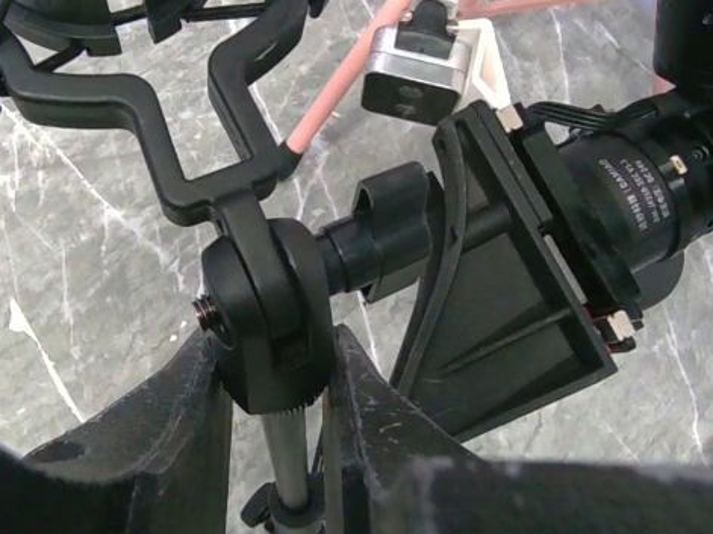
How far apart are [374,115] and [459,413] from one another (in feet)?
1.066

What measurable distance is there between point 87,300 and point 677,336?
1.374 feet

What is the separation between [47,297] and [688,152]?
34.4 cm

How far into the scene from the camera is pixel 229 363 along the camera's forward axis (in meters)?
0.113

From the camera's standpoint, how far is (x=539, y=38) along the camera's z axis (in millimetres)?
577

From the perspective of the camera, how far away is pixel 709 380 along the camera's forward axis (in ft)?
1.622

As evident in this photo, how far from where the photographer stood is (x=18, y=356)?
1.212ft

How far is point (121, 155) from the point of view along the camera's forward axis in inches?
17.01

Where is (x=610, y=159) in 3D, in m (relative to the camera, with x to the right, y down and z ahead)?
(0.091, -0.039, 0.241)

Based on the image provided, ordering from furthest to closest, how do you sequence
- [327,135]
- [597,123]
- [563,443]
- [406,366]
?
1. [327,135]
2. [563,443]
3. [597,123]
4. [406,366]

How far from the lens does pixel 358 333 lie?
0.429 meters

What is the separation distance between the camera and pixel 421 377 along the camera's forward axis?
8.70 inches

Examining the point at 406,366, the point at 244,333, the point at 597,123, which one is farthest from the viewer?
the point at 597,123

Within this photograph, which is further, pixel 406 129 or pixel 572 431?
pixel 406 129

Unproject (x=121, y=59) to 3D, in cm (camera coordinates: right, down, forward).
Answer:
(-17.0, -15.0, 46.0)

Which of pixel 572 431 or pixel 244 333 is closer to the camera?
pixel 244 333

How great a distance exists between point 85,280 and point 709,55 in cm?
34.3

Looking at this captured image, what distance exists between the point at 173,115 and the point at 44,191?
4.05 inches

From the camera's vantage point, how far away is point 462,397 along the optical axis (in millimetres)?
220

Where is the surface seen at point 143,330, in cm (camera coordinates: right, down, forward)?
(-13.1, 3.9, 39.5)

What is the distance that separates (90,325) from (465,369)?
0.847ft

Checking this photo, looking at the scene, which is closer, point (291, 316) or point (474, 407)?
point (291, 316)

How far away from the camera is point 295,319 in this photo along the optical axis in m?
0.102
